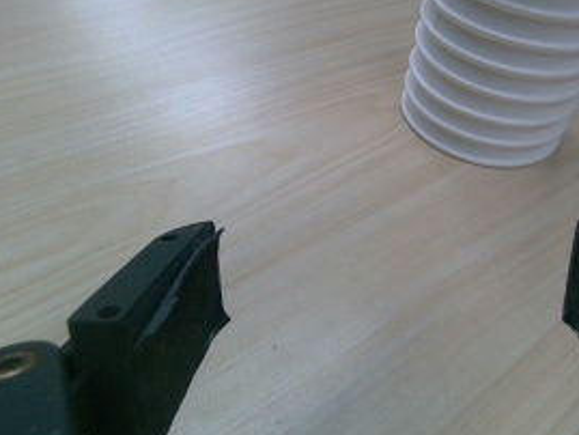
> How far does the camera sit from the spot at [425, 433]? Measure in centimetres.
Depth: 14.1 centimetres.
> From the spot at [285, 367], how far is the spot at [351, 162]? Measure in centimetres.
Around 10.5 centimetres.
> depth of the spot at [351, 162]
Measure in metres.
Its depth is about 0.222 metres.
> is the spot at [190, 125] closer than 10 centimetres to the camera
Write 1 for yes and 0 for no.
0
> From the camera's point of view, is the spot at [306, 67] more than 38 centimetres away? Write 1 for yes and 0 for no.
0
